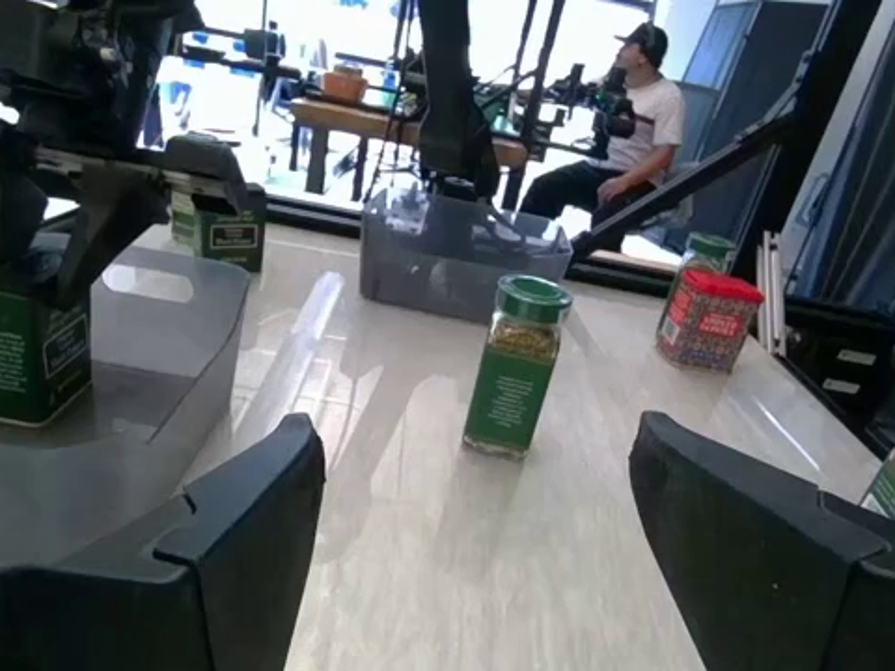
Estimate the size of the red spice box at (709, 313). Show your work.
Actual size ≈ 10.0 cm
Edge pixels: (688, 364), (725, 276)
Size in the image = √((725 − 688)² + (364 − 276)²) = 95 px
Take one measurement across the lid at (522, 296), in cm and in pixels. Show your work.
Actual size ≈ 4.3 cm
Edge pixels: (498, 290), (566, 307)
Size in the image = √((566 − 498)² + (307 − 290)²) = 70 px
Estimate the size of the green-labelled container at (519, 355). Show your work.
Actual size ≈ 12.5 cm
Edge pixels: (497, 454), (538, 278)
Size in the image = √((538 − 497)² + (454 − 278)²) = 181 px
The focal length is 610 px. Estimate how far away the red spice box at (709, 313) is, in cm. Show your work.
Depth = focal length × actual size / size in the image = 610 × 10.0 / 95 = 64.2 cm
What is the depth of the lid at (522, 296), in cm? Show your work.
Depth = focal length × actual size / size in the image = 610 × 4.3 / 70 = 37.5 cm
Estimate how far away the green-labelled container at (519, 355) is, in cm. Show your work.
Depth = focal length × actual size / size in the image = 610 × 12.5 / 181 = 42.1 cm
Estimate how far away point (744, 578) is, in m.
0.074
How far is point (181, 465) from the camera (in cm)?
33.8
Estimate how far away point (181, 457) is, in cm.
33.4
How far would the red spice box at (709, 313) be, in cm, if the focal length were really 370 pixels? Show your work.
Depth = focal length × actual size / size in the image = 370 × 10.0 / 95 = 38.9 cm
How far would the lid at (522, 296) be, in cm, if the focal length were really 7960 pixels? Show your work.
Depth = focal length × actual size / size in the image = 7960 × 4.3 / 70 = 489.0 cm
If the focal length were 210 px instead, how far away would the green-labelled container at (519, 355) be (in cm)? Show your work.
Depth = focal length × actual size / size in the image = 210 × 12.5 / 181 = 14.5 cm
